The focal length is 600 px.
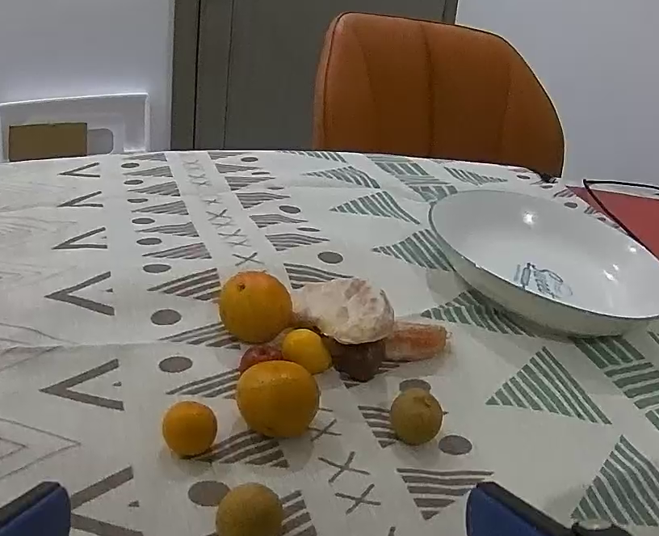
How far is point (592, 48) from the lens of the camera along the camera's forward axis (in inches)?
50.43

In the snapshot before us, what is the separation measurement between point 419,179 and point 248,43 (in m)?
1.291

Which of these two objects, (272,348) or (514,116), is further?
(514,116)

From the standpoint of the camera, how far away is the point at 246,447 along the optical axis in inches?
10.64

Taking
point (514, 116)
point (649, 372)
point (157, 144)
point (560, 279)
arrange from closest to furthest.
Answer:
1. point (649, 372)
2. point (560, 279)
3. point (514, 116)
4. point (157, 144)

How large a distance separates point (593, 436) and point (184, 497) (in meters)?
0.225

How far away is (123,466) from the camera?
0.805 feet

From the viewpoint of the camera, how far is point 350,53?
2.864 feet

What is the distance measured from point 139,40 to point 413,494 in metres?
1.685

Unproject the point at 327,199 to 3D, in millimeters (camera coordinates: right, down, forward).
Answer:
(-1, -63, 547)

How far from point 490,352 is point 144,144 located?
5.213 ft

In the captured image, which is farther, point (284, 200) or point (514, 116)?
point (514, 116)

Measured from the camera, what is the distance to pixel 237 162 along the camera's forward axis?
622 mm

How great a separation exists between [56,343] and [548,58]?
147.9cm

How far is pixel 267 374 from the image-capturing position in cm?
27.4

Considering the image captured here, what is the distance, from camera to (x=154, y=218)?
478 mm

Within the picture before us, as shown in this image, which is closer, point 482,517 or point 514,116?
point 482,517

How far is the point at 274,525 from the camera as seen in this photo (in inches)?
8.64

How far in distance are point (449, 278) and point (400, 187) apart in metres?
0.176

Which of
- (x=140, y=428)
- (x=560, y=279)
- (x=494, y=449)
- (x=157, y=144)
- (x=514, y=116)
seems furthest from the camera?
(x=157, y=144)

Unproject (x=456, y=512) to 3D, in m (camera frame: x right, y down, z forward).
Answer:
(0.059, 0.107, 0.249)

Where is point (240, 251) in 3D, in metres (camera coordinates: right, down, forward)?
(-0.063, -0.012, 0.426)

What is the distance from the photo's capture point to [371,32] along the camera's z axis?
90.6cm
